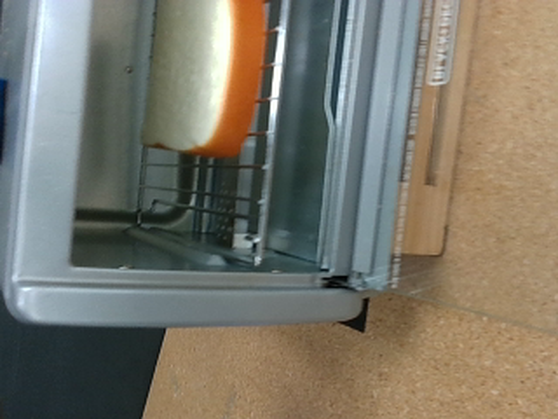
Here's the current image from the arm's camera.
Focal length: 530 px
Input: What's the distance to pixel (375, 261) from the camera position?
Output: Depth: 29.8 cm.
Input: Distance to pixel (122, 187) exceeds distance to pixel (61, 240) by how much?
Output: I'd say 21.3 cm.
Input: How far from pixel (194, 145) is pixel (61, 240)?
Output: Estimated: 9.4 cm.
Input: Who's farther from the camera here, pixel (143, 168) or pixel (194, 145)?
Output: Pixel (143, 168) is more distant.
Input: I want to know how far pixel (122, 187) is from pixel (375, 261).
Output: 25.4 cm or so.
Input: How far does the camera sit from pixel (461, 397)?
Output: Its depth is about 32.7 cm.
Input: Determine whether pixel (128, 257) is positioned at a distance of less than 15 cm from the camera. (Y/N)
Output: N
